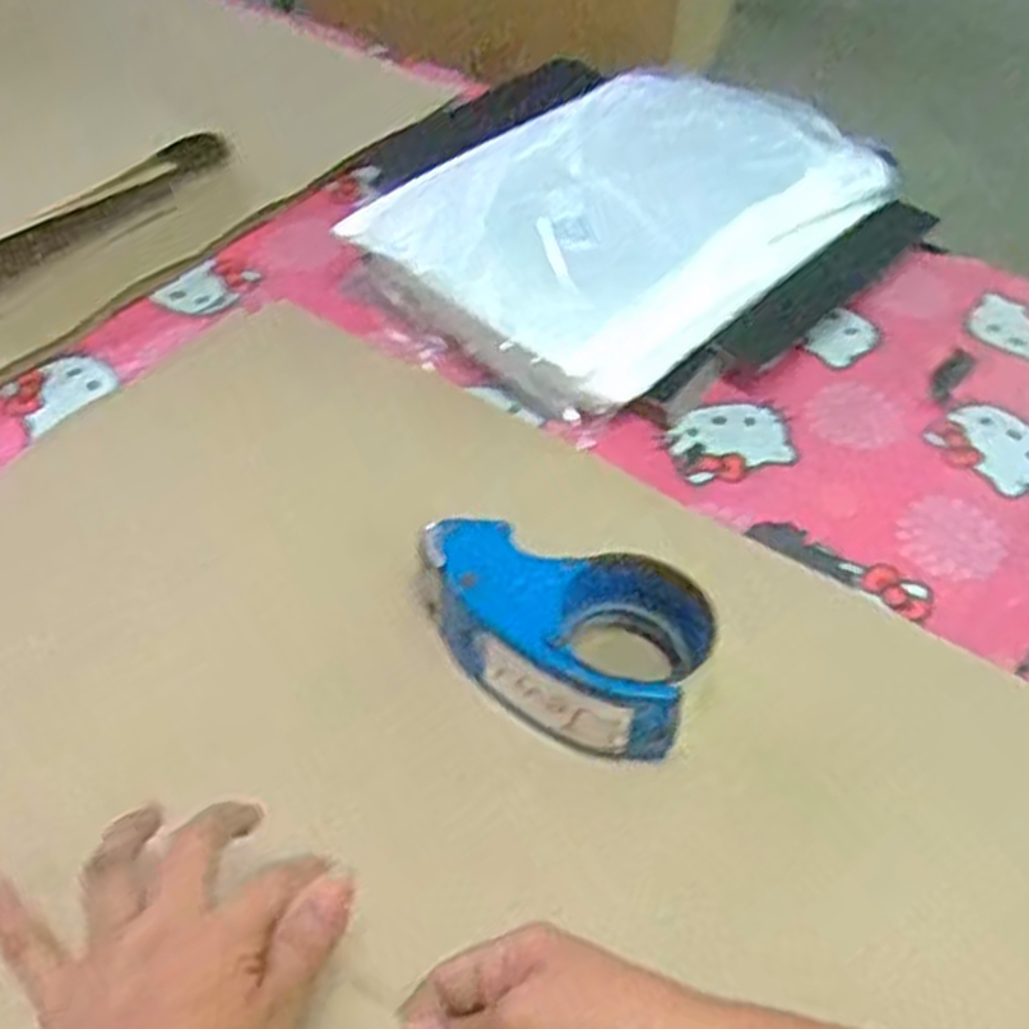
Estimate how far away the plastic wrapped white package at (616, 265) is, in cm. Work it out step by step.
Edges: (464, 350), (789, 96)
Physical size ~ 30.3 cm
Apparent size = sqrt((789 - 464)**2 + (350 - 96)**2) = 412 px
Focal length ~ 1090 px
Depth = focal length * physical size / apparent size = 1090 * 30.3 / 412 = 80.2 cm
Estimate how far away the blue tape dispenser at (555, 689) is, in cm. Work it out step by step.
Edges: (421, 569), (713, 644)
Physical size ~ 15.2 cm
Apparent size = sqrt((713 - 421)**2 + (644 - 569)**2) = 301 px
Depth = focal length * physical size / apparent size = 1090 * 15.2 / 301 = 55.0 cm
